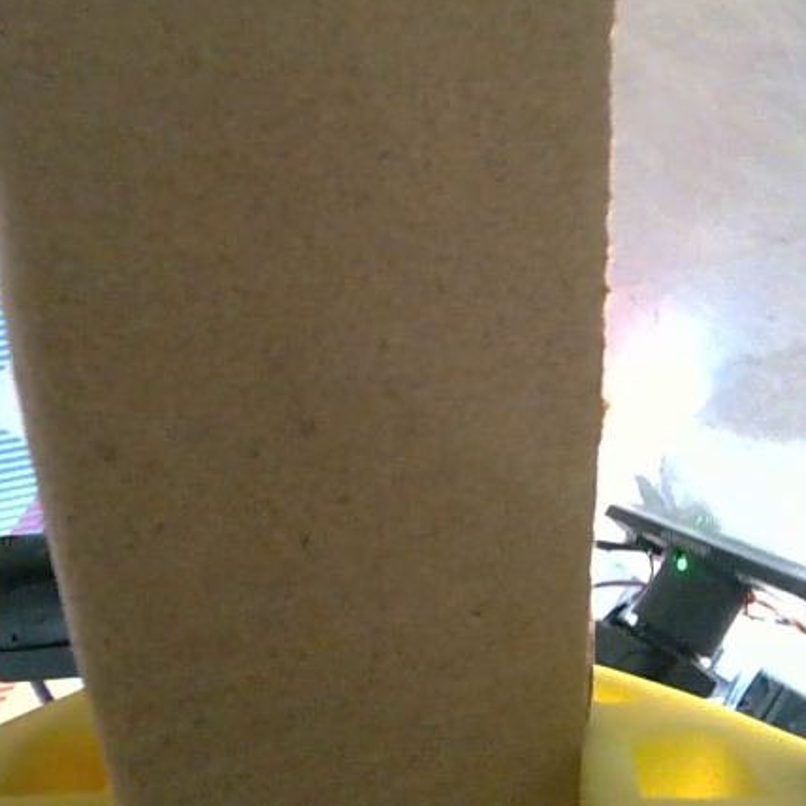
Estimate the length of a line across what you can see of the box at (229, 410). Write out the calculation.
Physical size ≈ 4.3 cm
Edge pixels: (23, 410), (601, 410)
Size in the image = 601 - 23 = 578 px
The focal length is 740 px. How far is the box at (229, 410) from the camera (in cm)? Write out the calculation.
Distance from the camera = focal length · physical size / size in the image = 740 · 4.3 / 578 = 5.5 cm
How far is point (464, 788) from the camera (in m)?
0.065
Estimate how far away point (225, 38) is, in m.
0.047
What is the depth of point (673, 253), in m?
0.202
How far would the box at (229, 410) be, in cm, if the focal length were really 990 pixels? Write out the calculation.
Distance from the camera = focal length · physical size / size in the image = 990 · 4.3 / 578 = 7.4 cm
